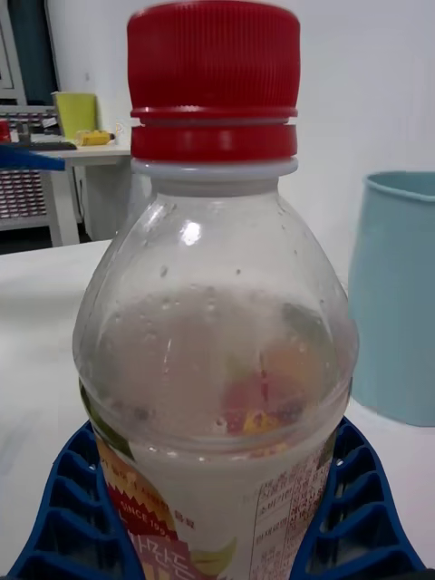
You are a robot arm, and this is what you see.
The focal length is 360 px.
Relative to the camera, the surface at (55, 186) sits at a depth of 1.40 m.
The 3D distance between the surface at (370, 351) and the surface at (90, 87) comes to 2.22 m.
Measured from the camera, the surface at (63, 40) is 2.33 m away.
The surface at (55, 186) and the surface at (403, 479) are 1.47 m apart.
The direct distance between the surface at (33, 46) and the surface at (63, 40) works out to 0.67 m.
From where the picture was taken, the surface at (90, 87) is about 2.00 m away.
